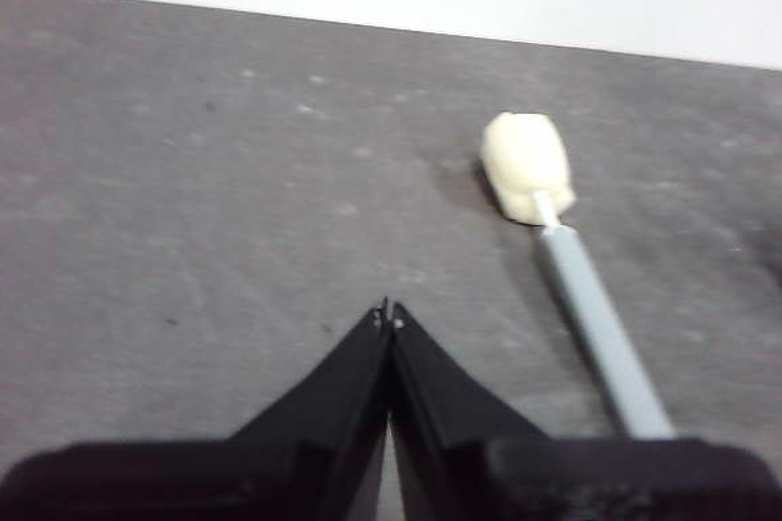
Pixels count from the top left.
Lateral shift needed to align the end effector with the grey handle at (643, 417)? Roughly is fine. Spell it out.
right: one hundred eleven millimetres
image from the wrist: is it up or down to get on the grey handle
down
By how much should the gripper move forward to bring its tips level with the grey handle? Roughly is fine. Spell it out.
one hundred millimetres
